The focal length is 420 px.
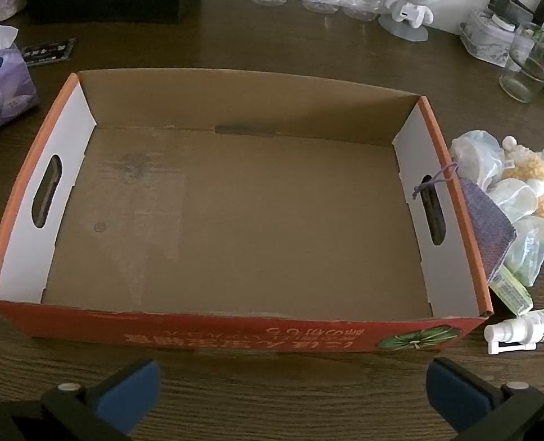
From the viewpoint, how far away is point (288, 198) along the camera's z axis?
1.213ft

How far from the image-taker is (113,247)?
32.6 cm

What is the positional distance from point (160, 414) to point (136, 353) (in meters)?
0.048

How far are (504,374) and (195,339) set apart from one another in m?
0.253

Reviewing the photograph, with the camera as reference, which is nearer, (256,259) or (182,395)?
(182,395)

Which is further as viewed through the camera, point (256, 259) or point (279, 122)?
point (279, 122)

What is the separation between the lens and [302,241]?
34.6 cm

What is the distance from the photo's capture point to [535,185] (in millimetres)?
321

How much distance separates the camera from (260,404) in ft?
0.887

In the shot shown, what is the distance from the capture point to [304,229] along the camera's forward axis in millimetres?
353

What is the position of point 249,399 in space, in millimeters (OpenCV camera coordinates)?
(-17, 124, 272)

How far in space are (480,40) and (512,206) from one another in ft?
1.307

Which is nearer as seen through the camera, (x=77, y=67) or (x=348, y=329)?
(x=348, y=329)

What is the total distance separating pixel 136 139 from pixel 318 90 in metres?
0.180

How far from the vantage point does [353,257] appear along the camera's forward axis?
1.122 feet

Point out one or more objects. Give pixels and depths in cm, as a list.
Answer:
- cardboard box [236,212]: 35.7 cm

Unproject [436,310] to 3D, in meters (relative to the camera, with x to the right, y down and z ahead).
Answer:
(0.131, 0.071, 0.310)

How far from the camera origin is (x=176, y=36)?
51.3cm
